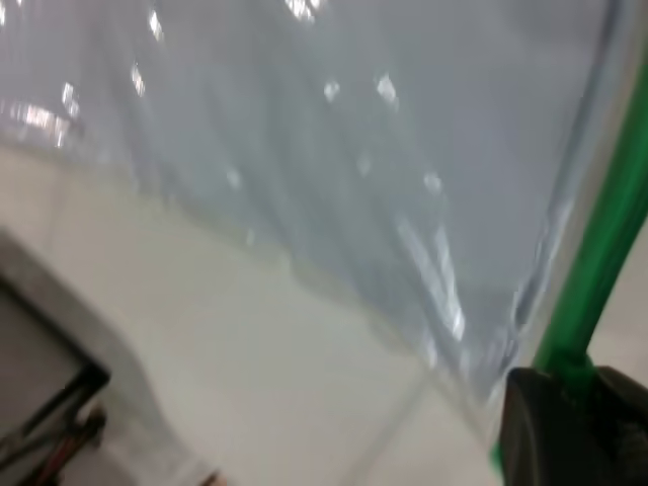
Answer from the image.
Estimate how far from the lens the surface at (533, 81) is.
7.0 inches
Please compute the straight-line distance between the surface at (641, 305) and the surface at (190, 69).
6.4 inches
I'm trying to tell which is farther from the camera, the surface at (296, 448) or the surface at (641, 305).
The surface at (296, 448)
Estimate how far from the lens the surface at (218, 252) is.
9.1 inches
I need to know which of the surface at (190, 69) and the surface at (46, 193) is farther from the camera.
The surface at (46, 193)
What distance separates the surface at (220, 160) from the camera?
8.4 inches
